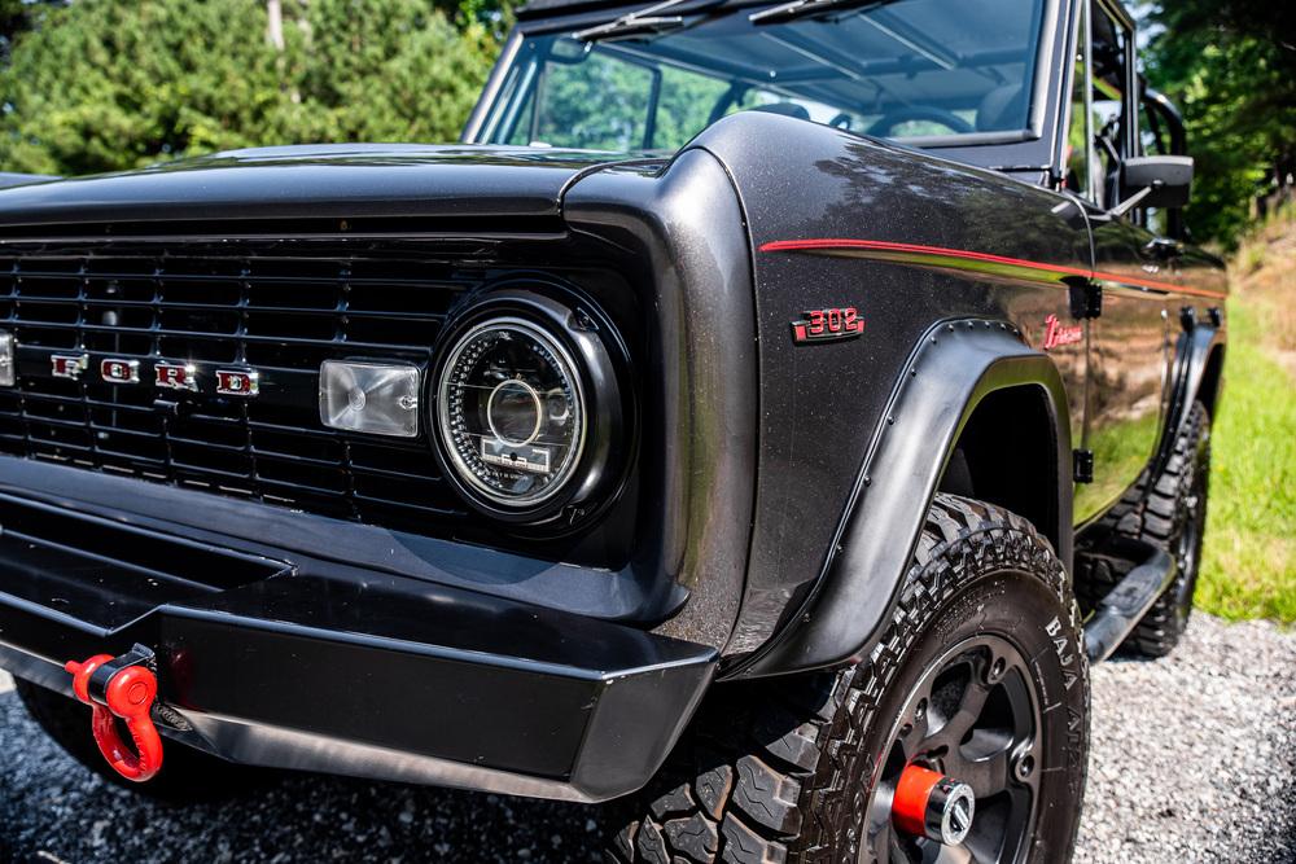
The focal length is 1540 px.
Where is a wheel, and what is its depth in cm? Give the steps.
Location: (1168, 531)
Endpoints: (1137, 653), (1199, 402)
Size in pixels = sqrt((1199 - 1137)^2 + (653 - 402)^2) = 259 px
Real size ≈ 59.9 cm
Depth = focal length * real size / size in pixels = 1540 * 59.9 / 259 = 356.2 cm
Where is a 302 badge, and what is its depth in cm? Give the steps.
Location: (827, 325)
Endpoints: (792, 330), (863, 319)
Size in pixels = sqrt((863 - 792)^2 + (330 - 319)^2) = 72 px
Real size ≈ 8.3 cm
Depth = focal length * real size / size in pixels = 1540 * 8.3 / 72 = 177.5 cm
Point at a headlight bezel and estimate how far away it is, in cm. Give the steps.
Location: (590, 387)
Endpoints: (528, 281), (564, 525)
Size in pixels = sqrt((564 - 528)^2 + (525 - 281)^2) = 247 px
Real size ≈ 27.2 cm
Depth = focal length * real size / size in pixels = 1540 * 27.2 / 247 = 169.6 cm
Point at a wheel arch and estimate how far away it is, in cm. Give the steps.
Location: (914, 477)
Endpoints: (779, 674), (1030, 350)
Size in pixels = sqrt((1030 - 779)^2 + (674 - 350)^2) = 410 px
Real size ≈ 49.0 cm
Depth = focal length * real size / size in pixels = 1540 * 49.0 / 410 = 184.0 cm
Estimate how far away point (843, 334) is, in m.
1.801
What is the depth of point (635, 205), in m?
1.653
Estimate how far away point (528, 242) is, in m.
1.735
